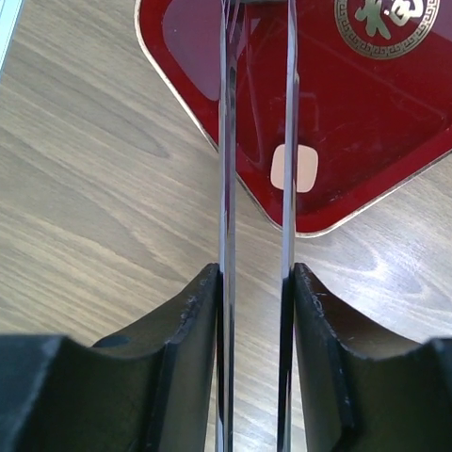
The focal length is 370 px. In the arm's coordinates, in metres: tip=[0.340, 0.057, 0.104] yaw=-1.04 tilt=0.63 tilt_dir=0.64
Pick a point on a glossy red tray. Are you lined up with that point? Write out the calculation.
Glossy red tray: pixel (406, 77)
Spot straight below the gripper: (269, 218)
Gap right in the picture ≈ 0.080 m
Gap up in the picture ≈ 0.085 m
Picture right, in the arm's axes = (cos(yaw), sin(yaw)) = (cos(-1.04), sin(-1.04)) = (0.506, -0.862)
Picture up, in the arm's axes = (-sin(yaw), cos(yaw)) = (0.862, 0.506)
Move = gap right · picture right + gap up · picture up = 0.080 · (0.506, -0.862) + 0.085 · (0.862, 0.506) = (0.114, -0.026) m
Target = tip + move = (0.340, 0.057) + (0.114, -0.026) = (0.454, 0.031) m
Distance to move = √(0.114² + (-0.026)²) = 0.117 m
Lined up (within 0.02 m)? 0.117 ≥ 0.02, so no
